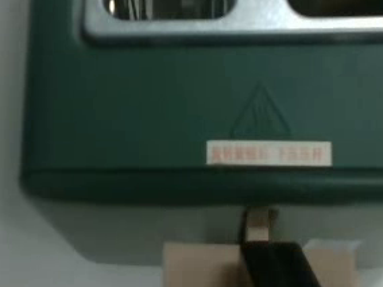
Query: the camera and the toaster located at 274,108 less than 400 millimeters apart? True or false?
Result: true
Query: How far is the point at 301,65 located from the toaster located at 274,108?
Result: 14 millimeters
Query: Need depth of the point at 72,116 from the camera.
Result: 212 millimeters
Query: depth from camera for the point at 301,65
Result: 213 millimeters
Query: Can you tell how far the point at 309,184 is from the camera?
Result: 206 millimeters
Query: Where along the depth axis is the point at 37,204, counting from the camera?
Result: 218 millimeters
